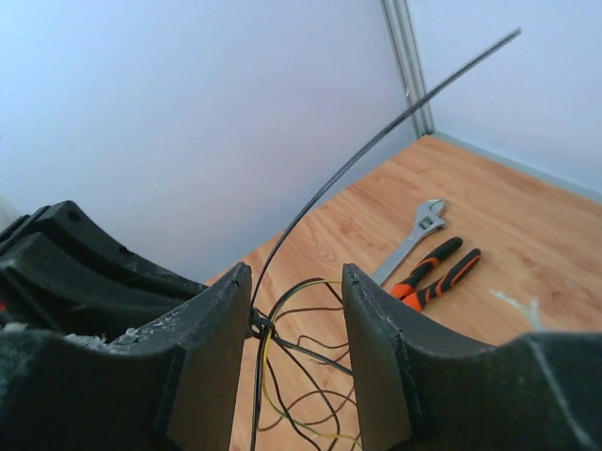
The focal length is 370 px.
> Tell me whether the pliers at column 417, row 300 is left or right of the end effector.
To grasp the pliers at column 417, row 300, the jaws have to slide right.
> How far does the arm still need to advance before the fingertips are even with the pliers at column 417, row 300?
Along the gripper's pointing direction, the pliers at column 417, row 300 lies ahead of the fingertips by 15.6 centimetres.
